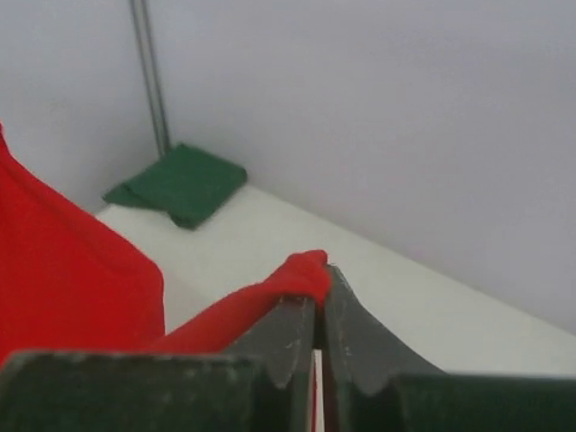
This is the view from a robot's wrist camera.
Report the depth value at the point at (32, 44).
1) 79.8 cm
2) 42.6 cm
1
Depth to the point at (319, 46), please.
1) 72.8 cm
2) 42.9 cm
1
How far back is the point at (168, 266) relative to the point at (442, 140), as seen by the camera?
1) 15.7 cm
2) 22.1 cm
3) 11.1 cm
1
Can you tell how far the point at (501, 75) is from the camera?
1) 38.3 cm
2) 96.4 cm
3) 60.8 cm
3
